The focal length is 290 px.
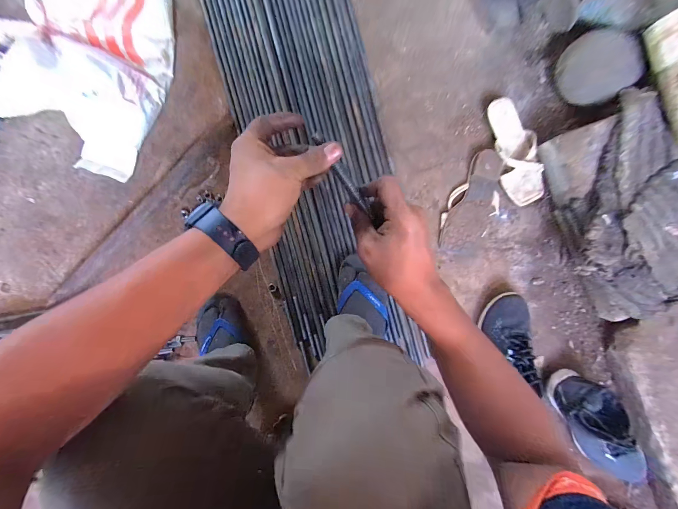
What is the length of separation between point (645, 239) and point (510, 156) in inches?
12.20

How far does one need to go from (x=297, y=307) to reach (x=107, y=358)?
476 mm

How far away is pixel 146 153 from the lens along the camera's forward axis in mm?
665

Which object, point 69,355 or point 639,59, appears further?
point 639,59

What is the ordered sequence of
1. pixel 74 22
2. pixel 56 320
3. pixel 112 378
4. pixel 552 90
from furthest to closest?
pixel 552 90 → pixel 74 22 → pixel 112 378 → pixel 56 320

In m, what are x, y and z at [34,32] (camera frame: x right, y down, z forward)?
(-0.596, -0.432, 0.563)

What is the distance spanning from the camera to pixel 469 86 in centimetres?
68.0

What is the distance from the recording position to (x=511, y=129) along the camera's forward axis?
2.189ft

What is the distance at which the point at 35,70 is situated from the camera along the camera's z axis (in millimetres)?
518

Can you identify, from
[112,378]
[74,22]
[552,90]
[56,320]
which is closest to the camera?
[56,320]

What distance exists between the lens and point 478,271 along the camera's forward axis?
0.680 m

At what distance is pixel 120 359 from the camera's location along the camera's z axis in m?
0.205

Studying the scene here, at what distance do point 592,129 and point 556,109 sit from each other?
0.125m

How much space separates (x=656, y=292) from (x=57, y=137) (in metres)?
1.373

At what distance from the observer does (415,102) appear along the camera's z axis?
68.2cm

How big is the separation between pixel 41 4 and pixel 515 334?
1.153 metres

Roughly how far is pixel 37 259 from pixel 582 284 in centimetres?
127.7

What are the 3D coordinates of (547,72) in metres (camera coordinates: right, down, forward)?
(0.496, -0.434, 0.686)

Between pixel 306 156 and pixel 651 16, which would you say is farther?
pixel 651 16

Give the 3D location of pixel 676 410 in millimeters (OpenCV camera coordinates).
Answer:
(679, 314, 580)

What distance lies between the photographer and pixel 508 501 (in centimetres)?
27.0

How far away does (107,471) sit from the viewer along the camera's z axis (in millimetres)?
235
